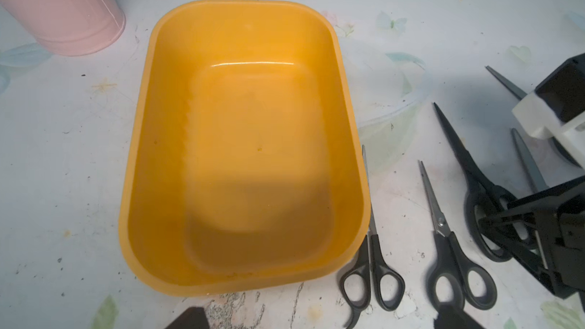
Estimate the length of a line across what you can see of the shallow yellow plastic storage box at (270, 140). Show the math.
Real size ~ 16.2 cm
Edge pixels: (128, 155), (357, 132)
Apparent size = sqrt((357 - 128)**2 + (155 - 132)**2) = 230 px
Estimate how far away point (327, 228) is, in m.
0.23
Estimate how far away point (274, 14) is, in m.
0.25
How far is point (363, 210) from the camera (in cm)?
17.3
